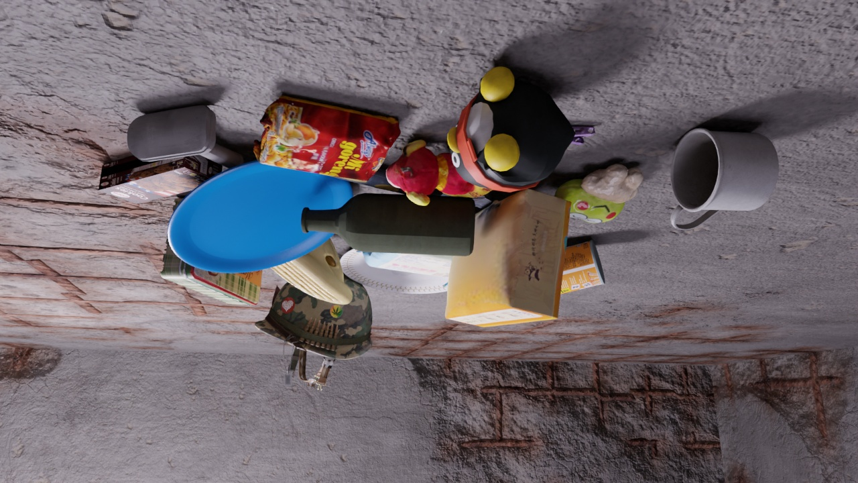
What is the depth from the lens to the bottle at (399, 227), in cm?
74.2
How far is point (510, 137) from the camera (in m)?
0.508
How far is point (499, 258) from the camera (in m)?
0.745
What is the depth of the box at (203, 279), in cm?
88.8
